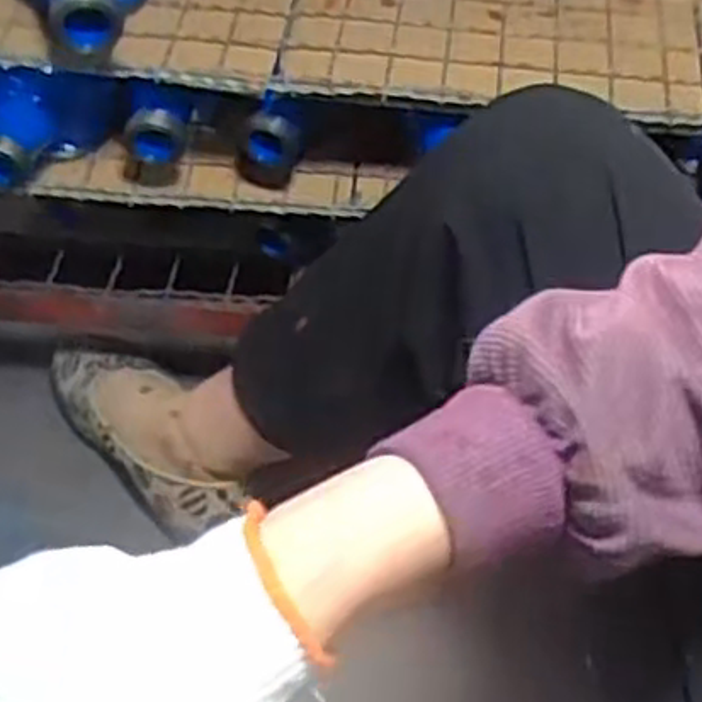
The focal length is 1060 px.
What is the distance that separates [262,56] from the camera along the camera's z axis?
0.660 meters

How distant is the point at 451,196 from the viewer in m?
0.494

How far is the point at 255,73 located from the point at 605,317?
1.291 feet

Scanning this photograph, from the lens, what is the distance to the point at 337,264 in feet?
1.910

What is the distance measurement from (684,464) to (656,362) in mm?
35

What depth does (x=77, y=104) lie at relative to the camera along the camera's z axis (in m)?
0.686

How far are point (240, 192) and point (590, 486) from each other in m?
0.482

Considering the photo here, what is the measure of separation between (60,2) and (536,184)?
0.297m

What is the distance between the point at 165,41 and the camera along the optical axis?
66.8 cm

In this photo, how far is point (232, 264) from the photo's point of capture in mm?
843

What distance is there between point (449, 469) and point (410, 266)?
0.238 m

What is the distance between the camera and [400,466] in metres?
0.301

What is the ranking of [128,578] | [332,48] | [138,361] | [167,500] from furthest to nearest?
[138,361] → [167,500] → [332,48] → [128,578]

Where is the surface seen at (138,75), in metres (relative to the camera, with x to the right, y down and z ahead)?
(-0.129, -0.168, 0.650)

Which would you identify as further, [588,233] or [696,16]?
[696,16]

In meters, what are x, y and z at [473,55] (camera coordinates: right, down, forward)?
(0.077, -0.186, 0.662)

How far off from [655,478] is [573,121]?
8.42 inches

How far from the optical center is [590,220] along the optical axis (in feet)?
1.557

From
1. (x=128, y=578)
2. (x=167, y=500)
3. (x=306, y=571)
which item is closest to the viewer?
(x=306, y=571)

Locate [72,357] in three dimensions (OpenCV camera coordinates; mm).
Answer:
(-217, 5, 837)

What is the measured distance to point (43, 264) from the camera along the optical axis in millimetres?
869

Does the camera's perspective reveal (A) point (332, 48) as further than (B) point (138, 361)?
No

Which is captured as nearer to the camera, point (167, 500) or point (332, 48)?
point (332, 48)
